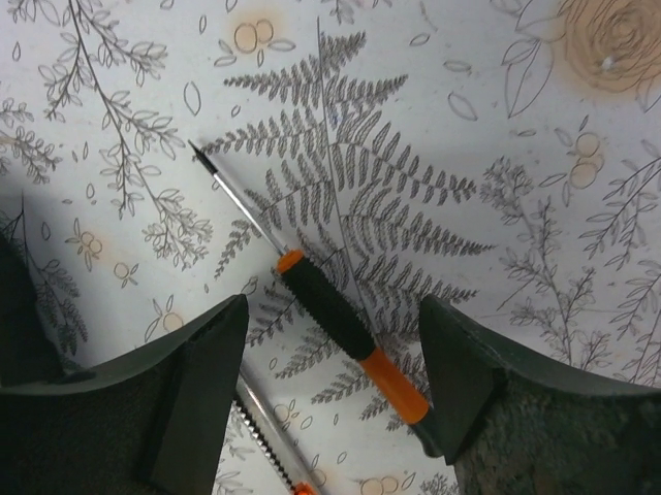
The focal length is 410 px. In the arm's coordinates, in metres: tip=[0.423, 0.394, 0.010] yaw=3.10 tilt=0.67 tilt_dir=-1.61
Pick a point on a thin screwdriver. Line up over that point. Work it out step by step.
Thin screwdriver: at (306, 281)
Spot straight below the gripper: (332, 302)
Gap right in the image ≈ -0.008 m
Gap up in the image ≈ 0.011 m
Image right, in the arm's axes = (cos(yaw), sin(yaw)) = (cos(3.10), sin(3.10)) = (-0.999, 0.042)
Image up, in the arm's axes = (-sin(yaw), cos(yaw)) = (-0.042, -0.999)
Move = gap right × image right + gap up × image up = -0.008 × (-0.999, 0.042) + 0.011 × (-0.042, -0.999) = (0.008, -0.011) m
Target = tip + move = (0.423, 0.394) + (0.008, -0.011) = (0.431, 0.383) m
Length of the move = √(0.008² + (-0.011)²) = 0.014 m
Lined up before the move (within 0.02 m)? 0.014 < 0.02, so yes
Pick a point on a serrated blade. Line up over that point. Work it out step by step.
Serrated blade: at (276, 446)
Spot straight below the gripper: (332, 302)
Gap right in the image ≈ -0.023 m
Gap up in the image ≈ -0.063 m
Image right, in the arm's axes = (cos(yaw), sin(yaw)) = (cos(3.10), sin(3.10)) = (-0.999, 0.042)
Image up, in the arm's axes = (-sin(yaw), cos(yaw)) = (-0.042, -0.999)
Move = gap right × image right + gap up × image up = -0.023 × (-0.999, 0.042) + (-0.063) × (-0.042, -0.999) = (0.026, 0.062) m
Target = tip + move = (0.423, 0.394) + (0.026, 0.062) = (0.449, 0.456) m
Length of the move = √(0.026² + 0.062²) = 0.067 m
Lined up before the move (within 0.02 m)? 0.067 ≥ 0.02, so no
